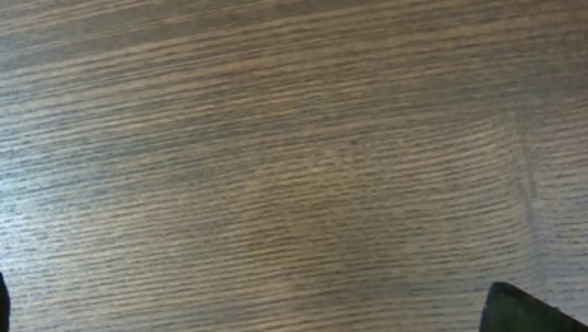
### Depth reading at the point at (181, 169), in inches? Return JSON.
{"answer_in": 6.7}

### How far are the point at (212, 272) and the point at (555, 190) from each other, in inches? Return JSON.
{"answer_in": 4.6}

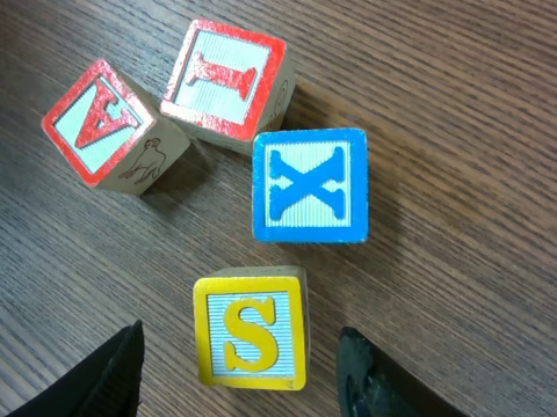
### Depth reading at the point at (446, 335), in inches? Return JSON.
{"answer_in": 4.9}

### How far are the point at (468, 177) and the point at (460, 209) from each other, in inches? Return JSON.
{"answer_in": 0.4}

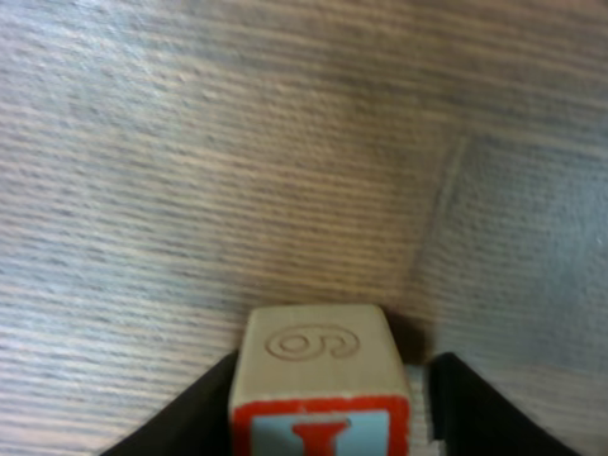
### Depth reading at the point at (568, 271), in inches? Return JSON.
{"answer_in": 3.6}

### How far are the point at (518, 427) and the point at (607, 89) from each other, in inches? Return JSON.
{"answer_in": 2.8}

